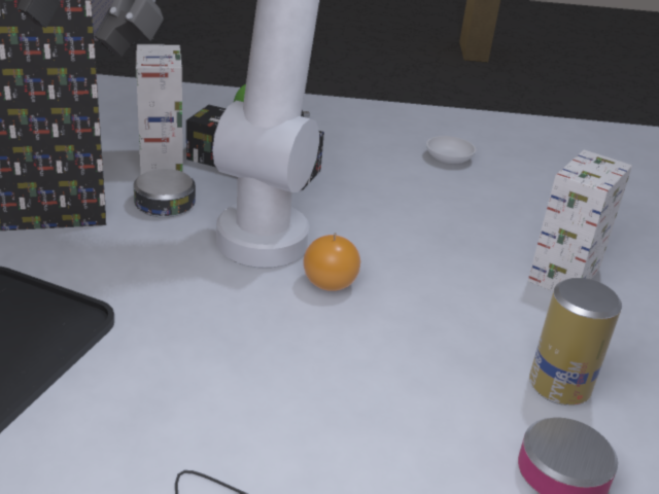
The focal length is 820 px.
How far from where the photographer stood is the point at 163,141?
117.6 centimetres

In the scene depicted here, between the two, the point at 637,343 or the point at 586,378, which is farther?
the point at 637,343

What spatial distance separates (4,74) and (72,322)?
303 mm

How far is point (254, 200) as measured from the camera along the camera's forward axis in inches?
39.39

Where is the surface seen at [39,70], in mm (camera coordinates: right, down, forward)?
(-340, -207, 947)

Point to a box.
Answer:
(160,107)

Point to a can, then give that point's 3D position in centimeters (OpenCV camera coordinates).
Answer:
(164, 192), at (-22.3, -7.3, 109.6)

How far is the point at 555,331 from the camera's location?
0.826 metres

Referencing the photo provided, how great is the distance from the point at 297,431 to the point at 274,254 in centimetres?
28.1

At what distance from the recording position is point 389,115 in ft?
4.824

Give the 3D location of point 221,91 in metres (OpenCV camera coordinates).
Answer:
(-0.199, -0.288, 1.504)

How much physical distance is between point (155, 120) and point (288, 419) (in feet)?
1.759

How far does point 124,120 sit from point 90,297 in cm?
51.7

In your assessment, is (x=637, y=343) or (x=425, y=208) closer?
(x=637, y=343)

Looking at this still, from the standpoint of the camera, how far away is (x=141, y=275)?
991 millimetres

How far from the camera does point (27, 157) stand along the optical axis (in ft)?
3.283

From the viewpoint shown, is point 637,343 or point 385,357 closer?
point 385,357

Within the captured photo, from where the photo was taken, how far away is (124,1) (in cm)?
57.6

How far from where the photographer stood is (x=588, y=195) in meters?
0.959
